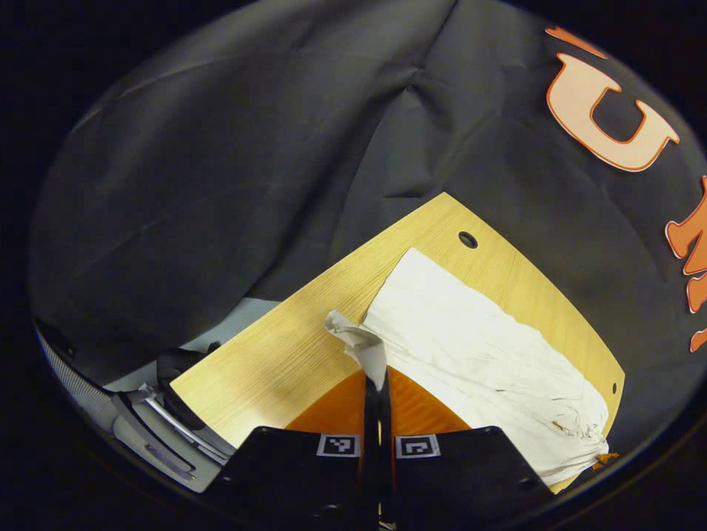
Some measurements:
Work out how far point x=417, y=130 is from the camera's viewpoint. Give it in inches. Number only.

16.6

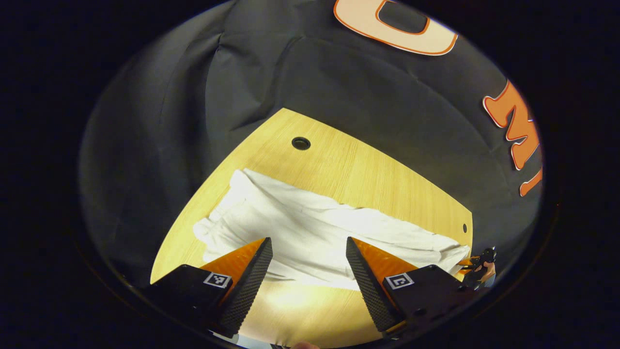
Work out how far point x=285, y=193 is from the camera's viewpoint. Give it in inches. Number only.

13.2

